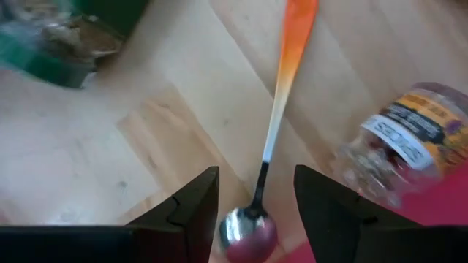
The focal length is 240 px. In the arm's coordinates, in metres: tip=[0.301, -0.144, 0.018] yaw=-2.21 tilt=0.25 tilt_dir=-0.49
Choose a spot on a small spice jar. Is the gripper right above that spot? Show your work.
Small spice jar: at (409, 142)
Going straight down, the gripper lands at: (255, 160)
Gap right in the image ≈ 0.063 m
Gap up in the image ≈ 0.016 m
Image right, in the arm's axes = (cos(yaw), sin(yaw)) = (cos(-2.21), sin(-2.21)) = (-0.597, -0.803)
Image up, in the arm's axes = (-sin(yaw), cos(yaw)) = (0.803, -0.597)
Move = gap right × image right + gap up × image up = 0.063 × (-0.597, -0.803) + 0.016 × (0.803, -0.597) = (-0.025, -0.060) m
New position = tip + move = (0.301, -0.144) + (-0.025, -0.060) = (0.276, -0.204) m
Length of the move = √((-0.025)² + (-0.060)²) = 0.065 m
Lined up (within 0.02 m)? 0.065 ≥ 0.02, so no
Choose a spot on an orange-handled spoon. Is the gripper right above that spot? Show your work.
Orange-handled spoon: at (281, 96)
Going straight down, the gripper lands at: (255, 160)
Gap right in the image ≈ 0.014 m
Gap up in the image ≈ 0.037 m
Image right, in the arm's axes = (cos(yaw), sin(yaw)) = (cos(-2.21), sin(-2.21)) = (-0.597, -0.803)
Image up, in the arm's axes = (-sin(yaw), cos(yaw)) = (0.803, -0.597)
Move = gap right × image right + gap up × image up = 0.014 × (-0.597, -0.803) + 0.037 × (0.803, -0.597) = (0.021, -0.033) m
New position = tip + move = (0.301, -0.144) + (0.021, -0.033) = (0.322, -0.177) m
Length of the move = √(0.021² + (-0.033)²) = 0.039 m
Lined up (within 0.02 m)? 0.039 ≥ 0.02, so no
